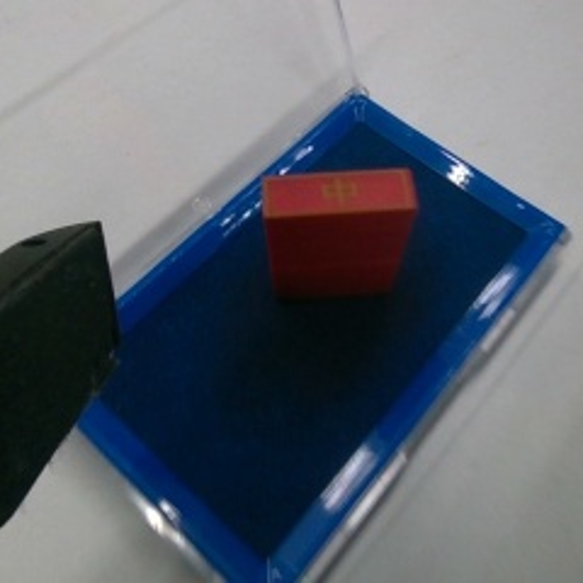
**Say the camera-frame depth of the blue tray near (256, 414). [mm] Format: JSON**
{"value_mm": 132}

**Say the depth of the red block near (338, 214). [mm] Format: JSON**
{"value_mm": 111}

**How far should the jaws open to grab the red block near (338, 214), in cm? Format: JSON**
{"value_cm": 3.1}

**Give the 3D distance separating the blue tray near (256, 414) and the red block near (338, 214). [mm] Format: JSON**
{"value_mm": 55}

